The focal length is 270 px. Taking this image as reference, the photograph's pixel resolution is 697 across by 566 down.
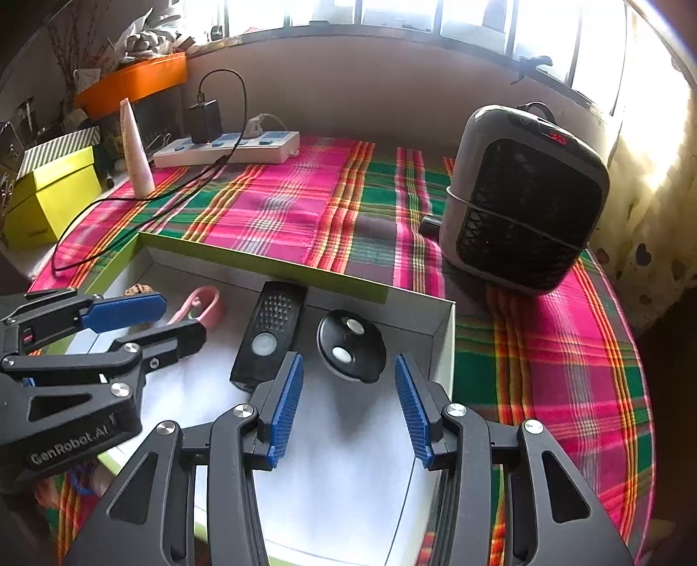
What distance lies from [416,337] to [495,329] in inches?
2.53

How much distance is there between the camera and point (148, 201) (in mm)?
268

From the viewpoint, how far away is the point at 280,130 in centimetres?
39.2

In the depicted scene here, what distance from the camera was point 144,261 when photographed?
183 mm

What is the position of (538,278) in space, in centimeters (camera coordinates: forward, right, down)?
(16.6, 14.7, -1.0)

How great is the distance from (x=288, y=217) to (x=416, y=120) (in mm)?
346

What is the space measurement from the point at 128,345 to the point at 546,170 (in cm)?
23.5

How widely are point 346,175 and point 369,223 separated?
0.110 metres

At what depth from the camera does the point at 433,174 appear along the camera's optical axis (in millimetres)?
327

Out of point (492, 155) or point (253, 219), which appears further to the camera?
point (253, 219)

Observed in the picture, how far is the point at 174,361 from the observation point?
100mm

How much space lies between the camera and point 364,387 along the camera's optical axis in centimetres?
14.1

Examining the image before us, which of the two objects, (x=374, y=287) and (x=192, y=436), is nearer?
(x=192, y=436)

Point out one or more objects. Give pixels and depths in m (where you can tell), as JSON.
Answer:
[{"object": "yellow box", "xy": [52, 196]}, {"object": "orange tray", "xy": [135, 81]}, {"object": "round black two-button fob", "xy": [351, 346], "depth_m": 0.135}]

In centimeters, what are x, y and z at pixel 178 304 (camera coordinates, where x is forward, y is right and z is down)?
(16.7, -12.2, 0.9)

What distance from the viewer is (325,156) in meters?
0.342

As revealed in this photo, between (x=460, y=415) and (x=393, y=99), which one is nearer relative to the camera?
(x=460, y=415)

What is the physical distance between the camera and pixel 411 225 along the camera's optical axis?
24.3 cm
